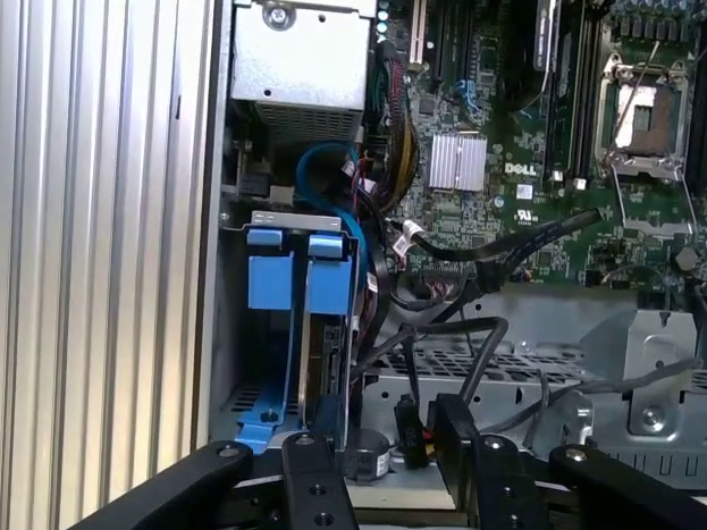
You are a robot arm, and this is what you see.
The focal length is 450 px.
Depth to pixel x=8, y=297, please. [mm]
about 361 mm

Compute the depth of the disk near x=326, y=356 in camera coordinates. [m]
about 0.230 m

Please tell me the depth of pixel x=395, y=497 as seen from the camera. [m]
about 0.217 m

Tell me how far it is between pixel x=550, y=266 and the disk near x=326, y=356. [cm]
about 23.4 cm

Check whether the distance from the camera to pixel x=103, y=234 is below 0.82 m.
yes

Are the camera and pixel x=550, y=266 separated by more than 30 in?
no

